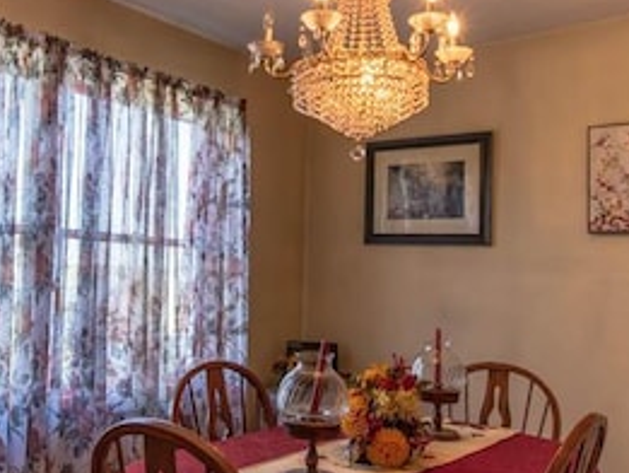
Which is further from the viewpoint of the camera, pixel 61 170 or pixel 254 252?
pixel 254 252

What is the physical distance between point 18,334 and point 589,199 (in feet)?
8.30

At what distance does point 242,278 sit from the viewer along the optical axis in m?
3.78

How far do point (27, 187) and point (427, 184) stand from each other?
206 centimetres

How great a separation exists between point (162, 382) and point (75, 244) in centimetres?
78

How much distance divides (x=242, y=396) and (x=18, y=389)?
907 mm

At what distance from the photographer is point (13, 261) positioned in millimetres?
2678

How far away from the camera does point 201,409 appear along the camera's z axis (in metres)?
3.11

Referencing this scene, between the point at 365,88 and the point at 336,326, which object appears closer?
the point at 365,88

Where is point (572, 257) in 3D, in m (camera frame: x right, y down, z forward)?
(1.17, 0.09, 3.53)

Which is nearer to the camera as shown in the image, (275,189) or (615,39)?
(615,39)

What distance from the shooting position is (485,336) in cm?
372

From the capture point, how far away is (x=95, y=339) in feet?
9.89

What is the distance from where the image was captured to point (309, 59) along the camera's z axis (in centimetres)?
215

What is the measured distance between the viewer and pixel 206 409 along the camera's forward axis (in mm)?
2933

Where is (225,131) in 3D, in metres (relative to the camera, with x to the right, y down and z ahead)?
(-0.46, -0.53, 3.73)

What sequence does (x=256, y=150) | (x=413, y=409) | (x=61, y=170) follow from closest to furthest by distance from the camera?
(x=413, y=409) < (x=61, y=170) < (x=256, y=150)

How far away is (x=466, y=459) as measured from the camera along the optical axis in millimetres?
2221

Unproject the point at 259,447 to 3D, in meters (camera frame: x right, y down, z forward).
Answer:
(-0.17, 0.63, 2.24)

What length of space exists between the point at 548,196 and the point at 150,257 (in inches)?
73.9

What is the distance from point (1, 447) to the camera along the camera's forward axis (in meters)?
2.64

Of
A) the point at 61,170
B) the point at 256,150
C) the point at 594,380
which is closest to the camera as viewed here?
the point at 61,170

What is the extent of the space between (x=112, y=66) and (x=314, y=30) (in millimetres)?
1394
